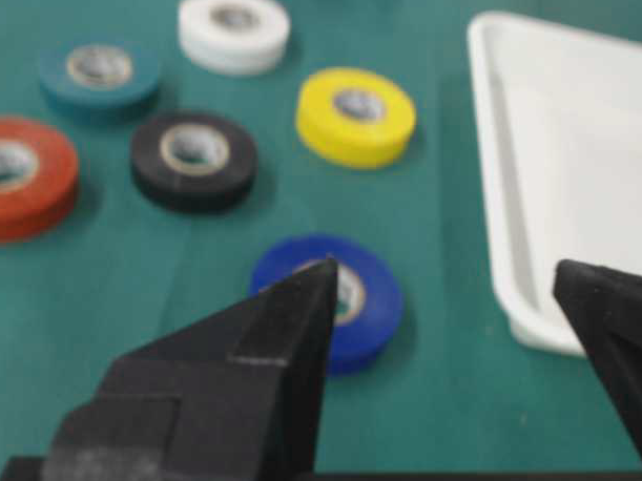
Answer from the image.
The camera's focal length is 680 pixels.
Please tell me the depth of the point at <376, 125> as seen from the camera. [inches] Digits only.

16.8

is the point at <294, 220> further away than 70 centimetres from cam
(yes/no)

No

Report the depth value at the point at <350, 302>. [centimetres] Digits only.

34.5

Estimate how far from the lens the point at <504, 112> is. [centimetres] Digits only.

49.3

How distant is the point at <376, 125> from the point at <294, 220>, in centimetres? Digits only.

8.8

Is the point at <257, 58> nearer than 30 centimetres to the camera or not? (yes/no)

No

